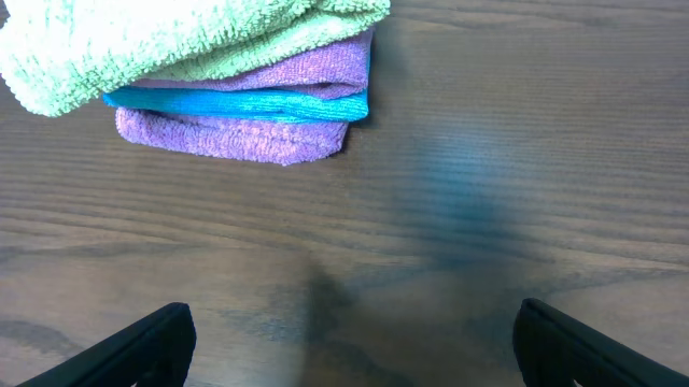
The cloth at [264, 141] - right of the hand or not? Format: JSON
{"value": false}
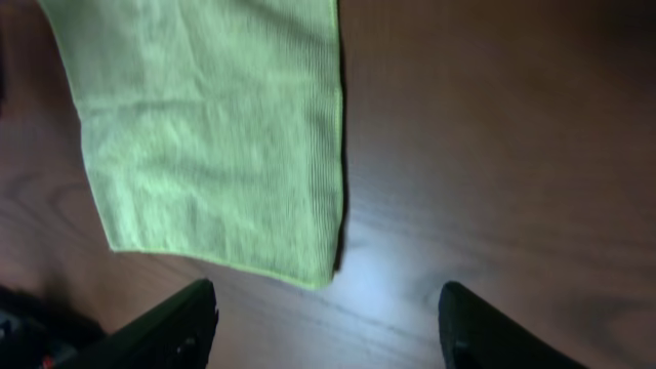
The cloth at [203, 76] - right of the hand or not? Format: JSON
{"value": false}
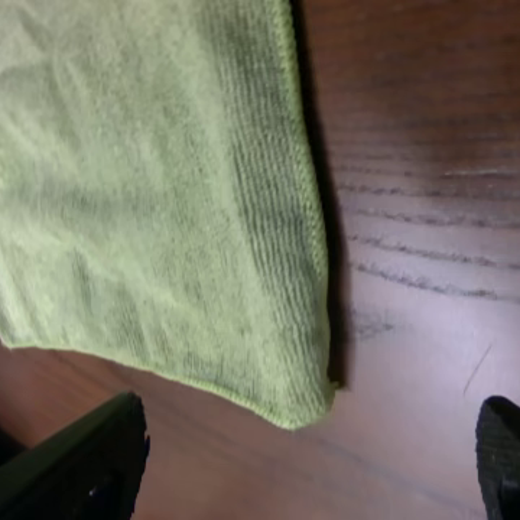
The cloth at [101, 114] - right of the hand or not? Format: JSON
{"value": false}
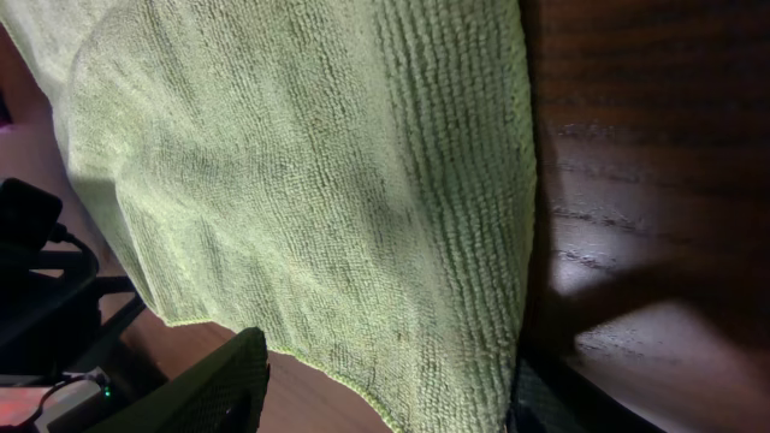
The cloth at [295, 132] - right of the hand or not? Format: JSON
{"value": false}
